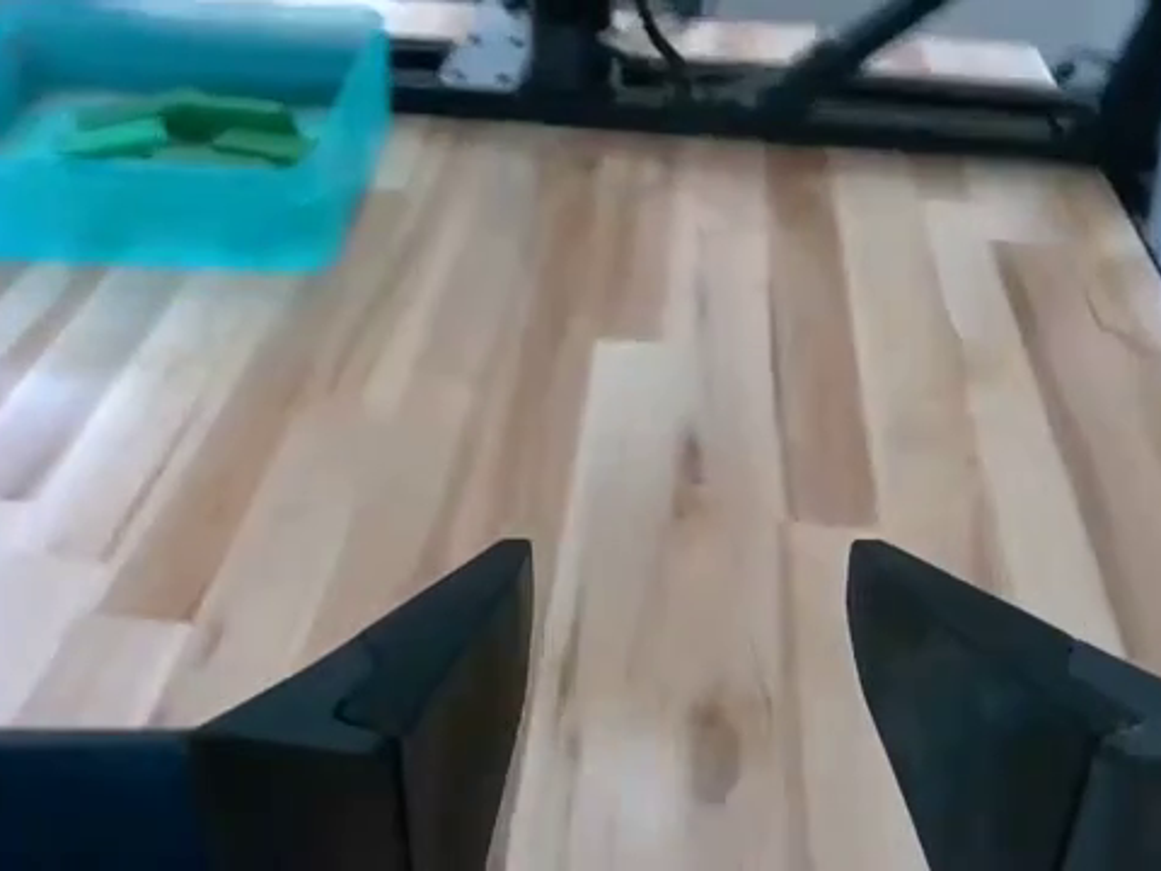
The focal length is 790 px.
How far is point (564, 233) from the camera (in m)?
0.45
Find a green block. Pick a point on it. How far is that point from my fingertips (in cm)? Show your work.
Where the fingertips would meet: pixel (699, 579), depth ≈ 11.0 cm
Green block: pixel (129, 141), depth ≈ 47.4 cm
Ahead = object depth - fingertip depth = 47.4 - 11.0 = 36.4 cm
Right of the fingertips ≈ -31.3 cm
Down from the fingertips ≈ -20.3 cm
Straight-line distance = √(ahead² + right² + down²) = √(36.4² + (-31.3)² + (-20.3)²) = 52.1 cm
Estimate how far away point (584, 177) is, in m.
0.49
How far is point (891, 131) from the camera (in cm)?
51.4
